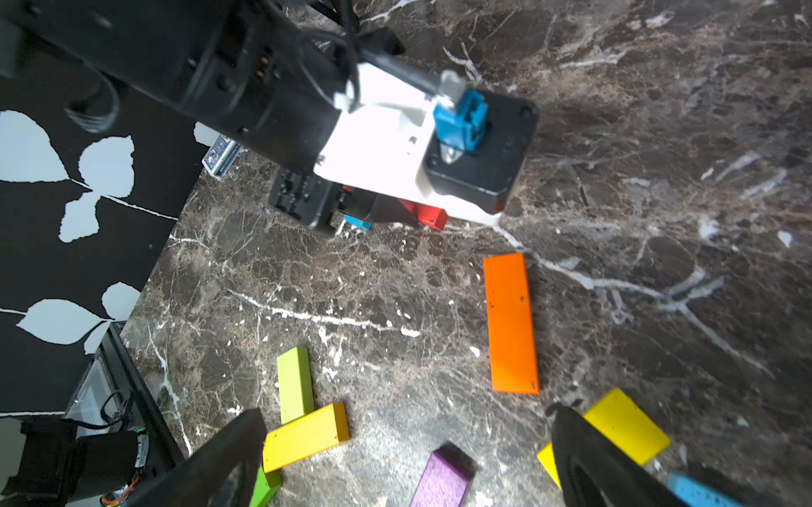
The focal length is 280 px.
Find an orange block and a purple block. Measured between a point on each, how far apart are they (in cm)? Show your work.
Orange block: pixel (509, 323), depth ≈ 19.8 cm
Purple block: pixel (441, 481), depth ≈ 18.9 cm
Offset across the image ≈ 10.8 cm
Depth offset = 19.8 - 18.9 = 0.9 cm
Total distance = sqrt(offset across the image^2 + depth offset^2) = sqrt(10.8^2 + 0.9^2) = 10.8 cm
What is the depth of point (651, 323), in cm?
17.2
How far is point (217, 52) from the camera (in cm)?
10.4
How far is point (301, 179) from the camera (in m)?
0.164
